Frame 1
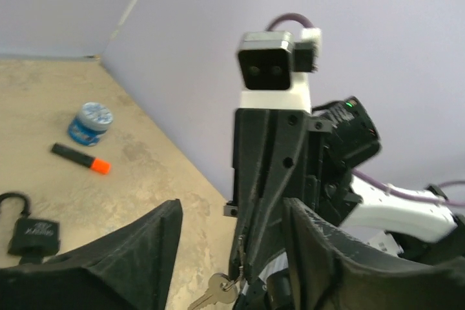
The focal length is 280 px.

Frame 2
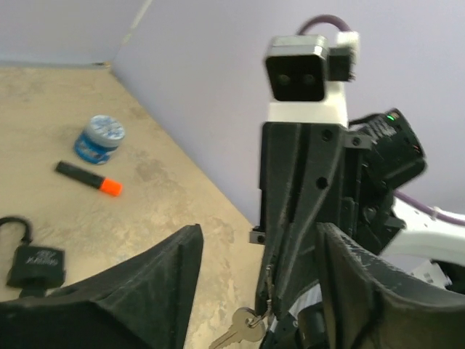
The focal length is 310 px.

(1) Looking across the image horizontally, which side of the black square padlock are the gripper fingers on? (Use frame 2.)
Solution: right
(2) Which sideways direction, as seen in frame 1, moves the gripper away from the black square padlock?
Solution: right
